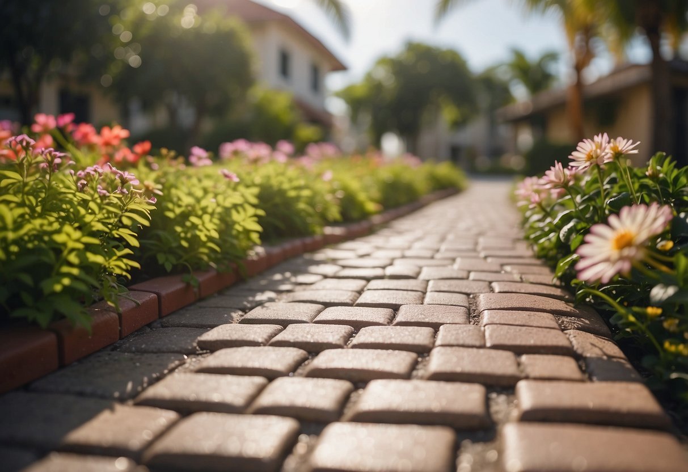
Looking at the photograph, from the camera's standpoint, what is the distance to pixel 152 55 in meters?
13.3

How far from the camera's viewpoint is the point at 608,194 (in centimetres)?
288

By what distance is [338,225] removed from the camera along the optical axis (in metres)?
5.98

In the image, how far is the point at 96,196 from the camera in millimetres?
2434

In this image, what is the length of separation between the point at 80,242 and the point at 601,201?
7.52 feet

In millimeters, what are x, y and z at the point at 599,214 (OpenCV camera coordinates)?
(1177, -101, 2699)

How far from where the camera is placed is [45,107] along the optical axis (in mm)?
15797

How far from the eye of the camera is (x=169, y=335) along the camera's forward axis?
7.98 ft

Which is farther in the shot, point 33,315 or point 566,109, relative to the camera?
point 566,109

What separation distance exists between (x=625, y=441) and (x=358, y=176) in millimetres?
6685

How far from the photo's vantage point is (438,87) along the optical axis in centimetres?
3331

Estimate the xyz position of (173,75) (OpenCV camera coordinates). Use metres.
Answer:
(-3.89, -3.67, 13.34)

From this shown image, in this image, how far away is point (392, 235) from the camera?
5930 mm

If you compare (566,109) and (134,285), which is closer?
(134,285)

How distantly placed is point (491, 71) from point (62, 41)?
128 feet

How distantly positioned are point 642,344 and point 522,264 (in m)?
1.88

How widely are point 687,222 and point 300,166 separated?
4.19 metres

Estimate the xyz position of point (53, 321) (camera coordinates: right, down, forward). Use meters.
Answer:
(-1.06, 0.31, 2.14)

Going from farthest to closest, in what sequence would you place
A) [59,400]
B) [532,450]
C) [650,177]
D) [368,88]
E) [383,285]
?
[368,88] > [383,285] > [650,177] > [59,400] > [532,450]

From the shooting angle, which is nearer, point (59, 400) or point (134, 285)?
point (59, 400)

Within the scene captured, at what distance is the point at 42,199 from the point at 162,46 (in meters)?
12.2

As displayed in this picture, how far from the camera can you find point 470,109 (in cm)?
3434

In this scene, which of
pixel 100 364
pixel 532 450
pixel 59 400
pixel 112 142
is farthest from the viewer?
pixel 112 142
